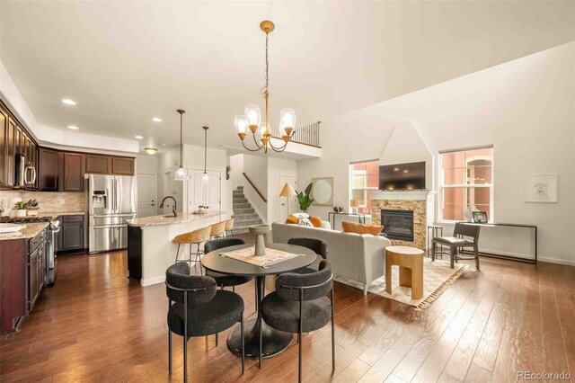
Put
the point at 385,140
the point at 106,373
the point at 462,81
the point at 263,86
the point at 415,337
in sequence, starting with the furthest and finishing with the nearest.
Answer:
the point at 385,140 → the point at 462,81 → the point at 263,86 → the point at 415,337 → the point at 106,373

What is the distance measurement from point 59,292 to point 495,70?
344 inches

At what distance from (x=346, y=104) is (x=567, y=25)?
2.24 m

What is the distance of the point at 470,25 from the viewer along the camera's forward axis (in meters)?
2.05

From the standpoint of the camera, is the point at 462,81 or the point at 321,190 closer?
the point at 462,81

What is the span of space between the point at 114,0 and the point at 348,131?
22.7 ft

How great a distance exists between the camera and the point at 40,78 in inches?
115

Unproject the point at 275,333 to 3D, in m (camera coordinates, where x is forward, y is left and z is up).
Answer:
(2.37, 0.12, -1.37)

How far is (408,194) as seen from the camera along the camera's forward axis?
6.21 m

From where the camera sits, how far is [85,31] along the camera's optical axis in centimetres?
208

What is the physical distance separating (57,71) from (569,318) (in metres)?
6.21

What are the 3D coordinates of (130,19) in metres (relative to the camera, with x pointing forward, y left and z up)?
(1.95, 1.24, 1.36)

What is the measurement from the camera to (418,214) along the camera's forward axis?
19.6 feet

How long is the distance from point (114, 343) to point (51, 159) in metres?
5.36

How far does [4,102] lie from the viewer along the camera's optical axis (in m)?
2.93

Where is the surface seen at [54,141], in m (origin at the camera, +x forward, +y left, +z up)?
(5.07, 4.82, 1.03)

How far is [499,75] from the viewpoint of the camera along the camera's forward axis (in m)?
5.19

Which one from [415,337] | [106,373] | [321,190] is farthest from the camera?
[321,190]

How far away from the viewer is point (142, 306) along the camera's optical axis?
3.00m

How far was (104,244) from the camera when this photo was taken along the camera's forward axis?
18.6 ft

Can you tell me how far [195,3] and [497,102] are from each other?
20.3 ft

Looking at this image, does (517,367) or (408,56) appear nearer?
(517,367)

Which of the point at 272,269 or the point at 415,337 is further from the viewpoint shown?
the point at 415,337
